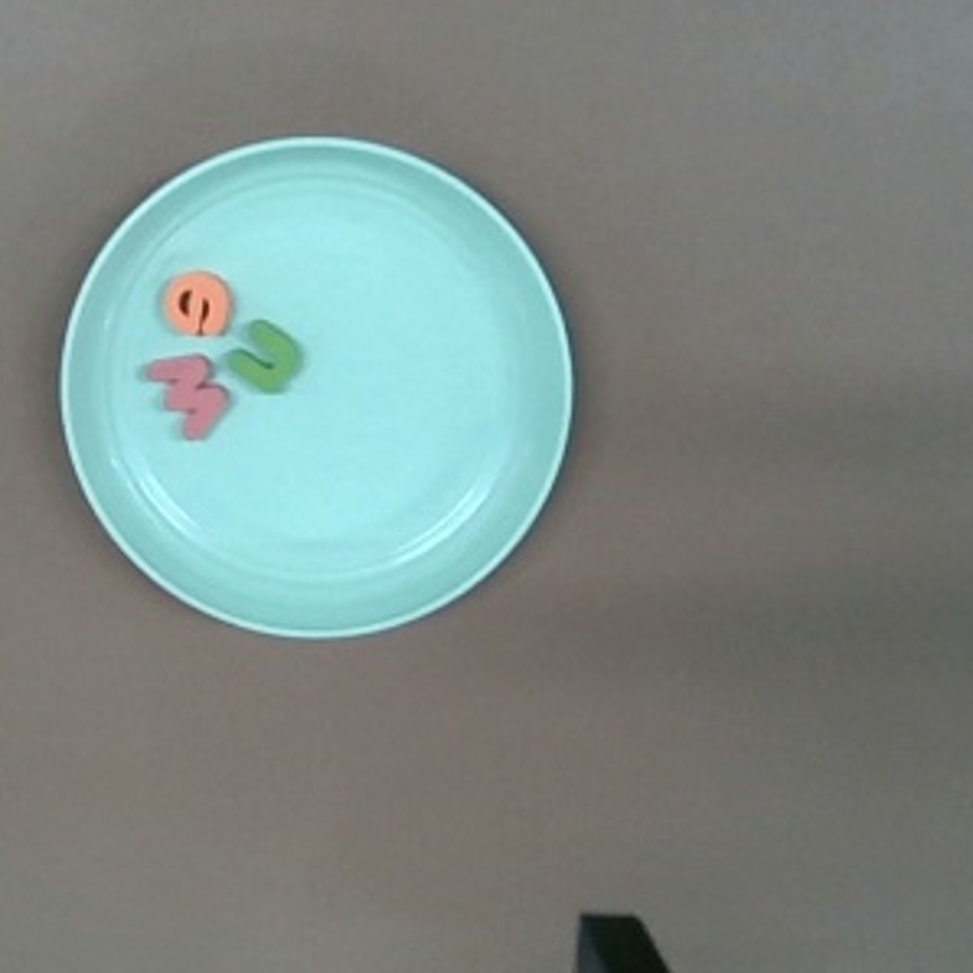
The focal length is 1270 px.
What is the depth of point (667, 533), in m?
0.529
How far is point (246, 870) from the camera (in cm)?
58.1
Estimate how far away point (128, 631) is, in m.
0.550
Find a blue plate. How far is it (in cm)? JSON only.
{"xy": [360, 494], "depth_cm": 52.5}
